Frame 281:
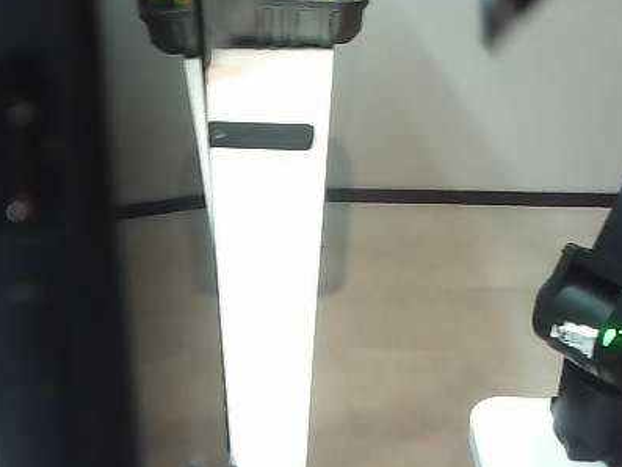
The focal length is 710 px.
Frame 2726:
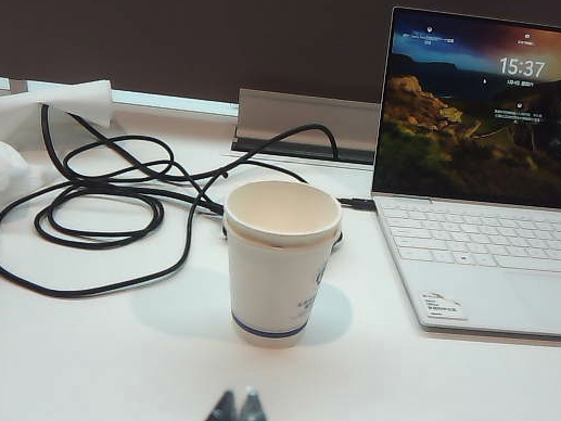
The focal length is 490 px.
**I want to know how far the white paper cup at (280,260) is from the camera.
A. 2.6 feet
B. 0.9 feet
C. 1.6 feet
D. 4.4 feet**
B. 0.9 feet

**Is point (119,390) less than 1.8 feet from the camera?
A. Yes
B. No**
A. Yes

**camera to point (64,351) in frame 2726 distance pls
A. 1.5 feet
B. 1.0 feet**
B. 1.0 feet

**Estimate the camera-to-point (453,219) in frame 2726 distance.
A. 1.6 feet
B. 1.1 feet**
A. 1.6 feet

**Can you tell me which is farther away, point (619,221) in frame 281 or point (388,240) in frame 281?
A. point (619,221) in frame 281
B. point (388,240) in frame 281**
B. point (388,240) in frame 281

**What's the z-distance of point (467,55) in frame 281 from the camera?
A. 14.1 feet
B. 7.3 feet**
B. 7.3 feet

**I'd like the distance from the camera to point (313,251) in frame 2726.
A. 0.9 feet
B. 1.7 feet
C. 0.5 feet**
A. 0.9 feet

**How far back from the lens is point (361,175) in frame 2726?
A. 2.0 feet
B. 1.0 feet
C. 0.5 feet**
A. 2.0 feet

